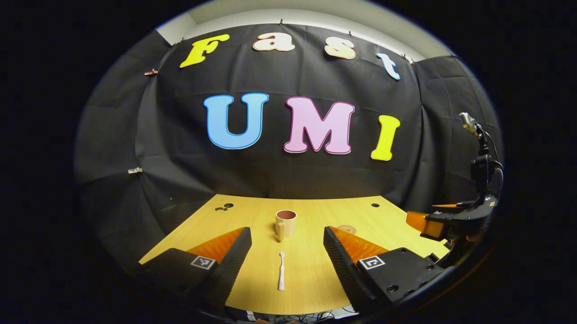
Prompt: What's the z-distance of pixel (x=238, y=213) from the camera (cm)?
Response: 63.9

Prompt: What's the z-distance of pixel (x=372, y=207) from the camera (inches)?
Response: 27.0

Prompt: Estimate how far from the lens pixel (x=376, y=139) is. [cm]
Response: 68.8

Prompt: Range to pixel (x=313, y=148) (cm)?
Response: 69.7

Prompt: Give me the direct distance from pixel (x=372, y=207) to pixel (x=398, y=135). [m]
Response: 0.520

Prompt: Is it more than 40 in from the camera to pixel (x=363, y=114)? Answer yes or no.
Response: No.

